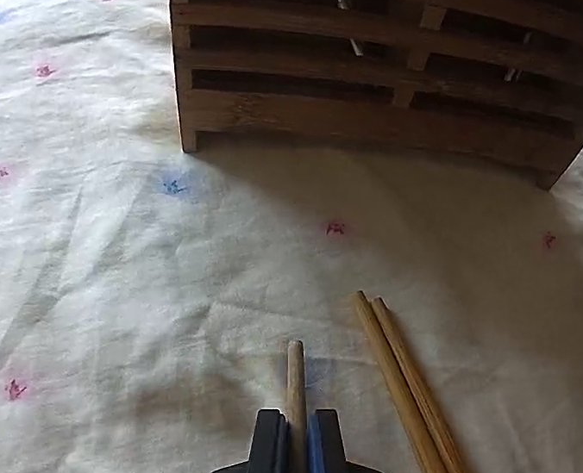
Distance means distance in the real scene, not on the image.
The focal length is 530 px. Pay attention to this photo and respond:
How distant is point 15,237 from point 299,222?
8.9cm

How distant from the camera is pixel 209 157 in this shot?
0.174 metres

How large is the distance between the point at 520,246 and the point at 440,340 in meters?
0.050

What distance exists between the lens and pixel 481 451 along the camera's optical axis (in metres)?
0.130

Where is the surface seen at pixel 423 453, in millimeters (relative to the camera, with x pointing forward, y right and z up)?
(127, 35, -56)

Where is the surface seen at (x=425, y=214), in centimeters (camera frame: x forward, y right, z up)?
(17.2, 4.4, 0.8)

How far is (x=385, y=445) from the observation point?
5.04 inches

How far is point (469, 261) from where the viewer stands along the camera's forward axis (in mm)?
164

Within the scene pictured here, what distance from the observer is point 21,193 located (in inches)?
6.22

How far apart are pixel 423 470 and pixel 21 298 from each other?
0.396 feet

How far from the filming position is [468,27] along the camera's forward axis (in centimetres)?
13.9

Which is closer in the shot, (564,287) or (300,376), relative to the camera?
(300,376)

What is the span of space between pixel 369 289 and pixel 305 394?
0.124ft

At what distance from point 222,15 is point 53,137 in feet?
0.260

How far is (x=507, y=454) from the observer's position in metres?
0.130

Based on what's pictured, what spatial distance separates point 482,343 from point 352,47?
94 millimetres

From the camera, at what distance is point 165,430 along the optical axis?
0.124 meters

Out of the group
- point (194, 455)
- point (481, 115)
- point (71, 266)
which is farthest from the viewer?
point (481, 115)

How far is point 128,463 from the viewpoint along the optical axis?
11.8 centimetres

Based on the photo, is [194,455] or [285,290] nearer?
[194,455]

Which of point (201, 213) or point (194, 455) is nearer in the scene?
point (194, 455)

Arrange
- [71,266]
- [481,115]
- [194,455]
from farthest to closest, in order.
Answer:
1. [481,115]
2. [71,266]
3. [194,455]

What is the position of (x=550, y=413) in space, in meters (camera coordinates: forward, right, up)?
(0.138, 0.077, -0.051)
